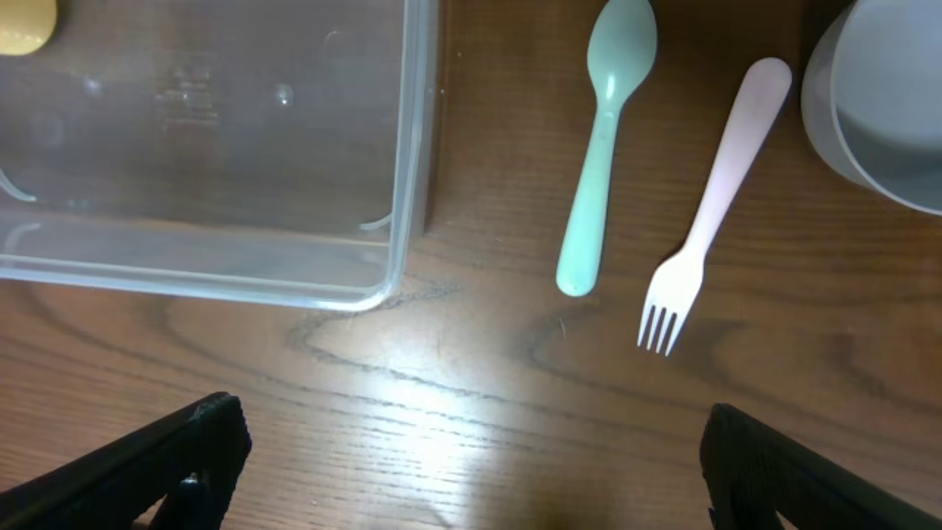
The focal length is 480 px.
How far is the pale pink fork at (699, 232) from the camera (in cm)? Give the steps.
Real size ≈ 16.2 cm
Opposite edges: (646, 348), (779, 59)
Size in the image = √((779 - 646)² + (348 - 59)²) = 318 px
Distance from the camera = focal length × real size / size in the image = 480 × 16.2 / 318 = 24.5 cm
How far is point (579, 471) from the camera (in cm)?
28.9
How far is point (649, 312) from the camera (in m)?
0.27
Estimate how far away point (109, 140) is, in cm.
28.6
